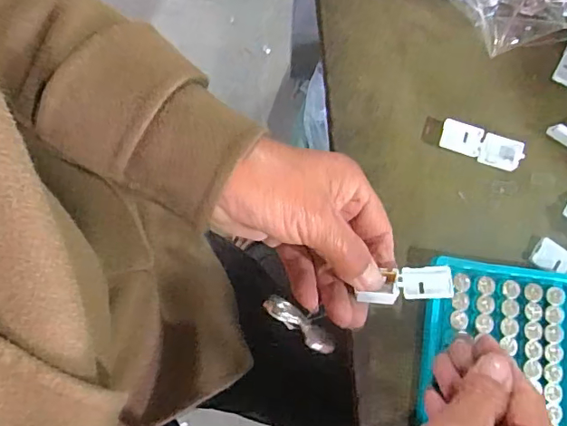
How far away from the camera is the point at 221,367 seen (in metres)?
0.401

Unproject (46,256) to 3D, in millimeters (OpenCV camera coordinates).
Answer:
(-93, 17, 199)

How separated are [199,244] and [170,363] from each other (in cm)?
10.5

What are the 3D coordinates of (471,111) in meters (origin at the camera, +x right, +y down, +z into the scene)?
(0.128, -0.069, 0.345)

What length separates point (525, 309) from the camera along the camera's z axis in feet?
1.017

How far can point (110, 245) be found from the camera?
1.146 feet

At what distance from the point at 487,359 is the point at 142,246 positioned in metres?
0.250

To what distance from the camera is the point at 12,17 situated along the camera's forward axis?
0.854ft

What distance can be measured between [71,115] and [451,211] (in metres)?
0.240

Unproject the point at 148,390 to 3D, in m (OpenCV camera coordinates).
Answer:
(-0.096, 0.125, 0.358)

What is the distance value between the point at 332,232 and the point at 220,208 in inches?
2.43

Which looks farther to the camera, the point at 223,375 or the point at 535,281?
the point at 223,375

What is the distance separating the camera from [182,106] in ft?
0.858

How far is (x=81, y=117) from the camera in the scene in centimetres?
25.9

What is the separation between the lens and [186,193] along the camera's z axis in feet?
0.890

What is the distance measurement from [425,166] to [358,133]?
50 millimetres

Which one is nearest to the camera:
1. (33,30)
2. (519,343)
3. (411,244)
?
(33,30)

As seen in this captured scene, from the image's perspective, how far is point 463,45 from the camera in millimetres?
357

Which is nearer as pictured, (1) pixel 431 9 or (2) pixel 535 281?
(2) pixel 535 281

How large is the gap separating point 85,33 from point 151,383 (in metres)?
0.239

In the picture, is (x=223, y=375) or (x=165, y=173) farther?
(x=223, y=375)

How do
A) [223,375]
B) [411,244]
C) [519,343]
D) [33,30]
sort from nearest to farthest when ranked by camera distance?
[33,30] → [519,343] → [411,244] → [223,375]

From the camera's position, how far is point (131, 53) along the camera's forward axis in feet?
0.872
